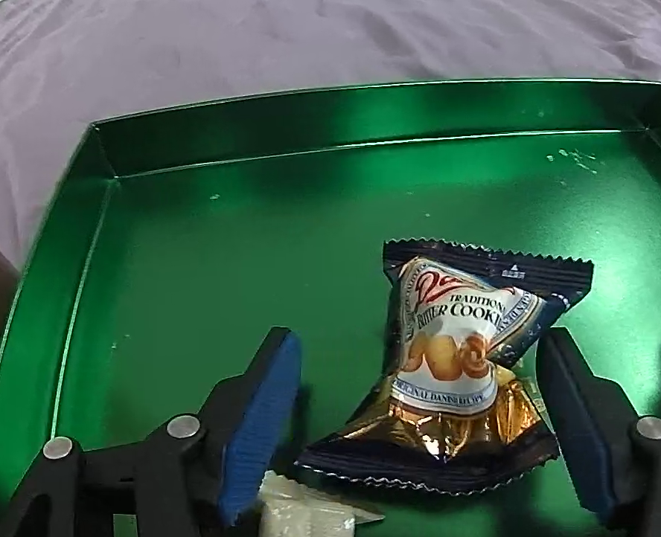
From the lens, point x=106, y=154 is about 19 centimetres away.
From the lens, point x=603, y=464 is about 6 centimetres away.
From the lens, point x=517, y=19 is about 28 centimetres away.
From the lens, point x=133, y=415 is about 13 centimetres away.
